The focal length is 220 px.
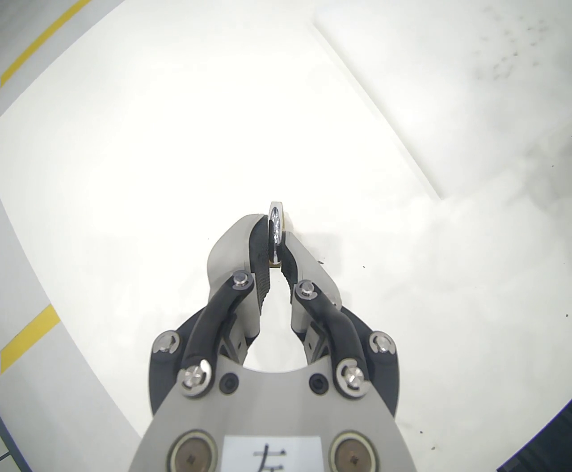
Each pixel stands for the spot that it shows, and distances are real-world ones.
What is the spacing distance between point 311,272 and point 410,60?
0.697 ft

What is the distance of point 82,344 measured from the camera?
19.0cm

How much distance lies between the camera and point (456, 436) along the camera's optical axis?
0.169m

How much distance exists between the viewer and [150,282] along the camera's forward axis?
187mm

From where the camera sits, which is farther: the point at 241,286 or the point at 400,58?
the point at 400,58

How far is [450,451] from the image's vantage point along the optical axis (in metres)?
0.169

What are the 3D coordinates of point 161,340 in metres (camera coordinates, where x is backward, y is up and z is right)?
(-0.071, -0.035, -0.039)

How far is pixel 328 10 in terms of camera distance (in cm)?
18.0

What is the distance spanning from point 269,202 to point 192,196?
0.223 ft

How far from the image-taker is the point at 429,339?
172 mm

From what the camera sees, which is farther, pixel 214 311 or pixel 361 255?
pixel 361 255

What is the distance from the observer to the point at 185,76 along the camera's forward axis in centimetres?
18.7

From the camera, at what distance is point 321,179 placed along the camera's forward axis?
0.586 ft

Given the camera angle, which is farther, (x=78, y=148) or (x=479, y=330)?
(x=78, y=148)

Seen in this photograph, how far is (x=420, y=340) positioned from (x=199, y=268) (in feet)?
0.641

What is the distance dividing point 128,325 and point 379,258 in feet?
0.749

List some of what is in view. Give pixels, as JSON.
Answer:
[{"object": "silver shackle", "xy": [275, 227]}, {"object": "thin clear sheet", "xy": [468, 90]}]

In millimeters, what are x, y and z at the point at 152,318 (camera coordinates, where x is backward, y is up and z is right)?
(-186, -72, -112)
